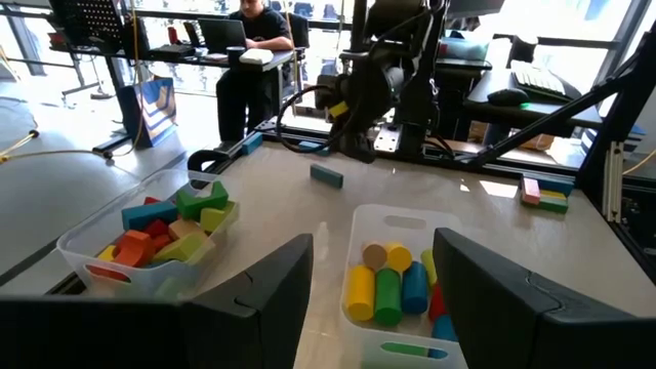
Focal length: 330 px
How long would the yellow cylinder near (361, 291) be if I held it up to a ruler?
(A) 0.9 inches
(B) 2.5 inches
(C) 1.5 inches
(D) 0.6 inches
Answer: (B)
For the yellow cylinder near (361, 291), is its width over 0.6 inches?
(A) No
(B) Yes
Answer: (B)
